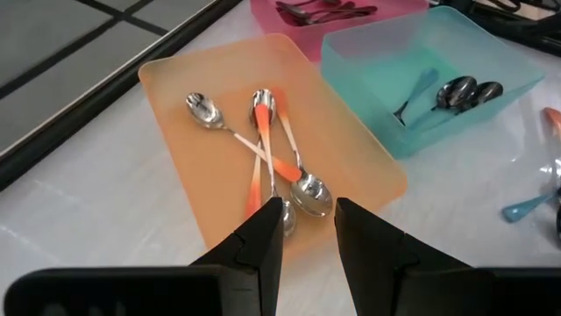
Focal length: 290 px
**How do I get my jaws over to the teal rectangular plastic tray near x=379, y=53? Need all three directions. Use millimeters. Digits only. Count right and down and forward as positive.**
[+140, -61, +382]

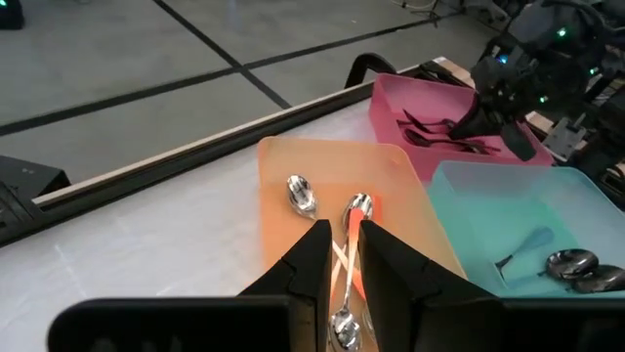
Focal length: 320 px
**How do I get my jaws over to the shiny spoon near x=350, y=335? Need all three directions. Use millimeters. Digits only. Count right and down and forward as positive.**
[+19, +166, +114]

